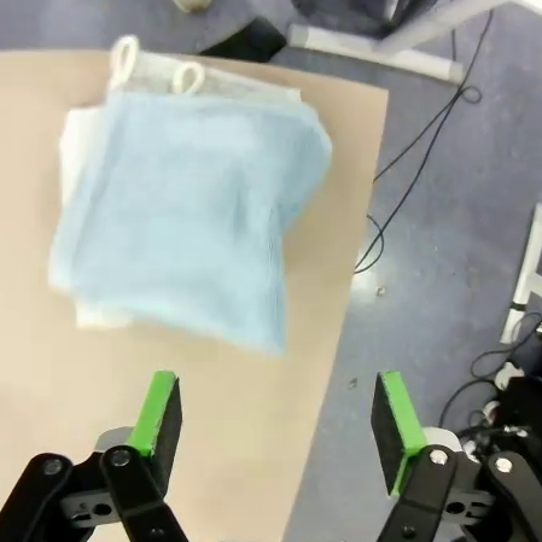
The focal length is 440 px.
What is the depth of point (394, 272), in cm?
132.0
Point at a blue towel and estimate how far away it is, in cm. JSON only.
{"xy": [194, 184], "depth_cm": 27.3}
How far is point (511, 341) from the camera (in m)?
1.403
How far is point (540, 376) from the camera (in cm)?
142.7
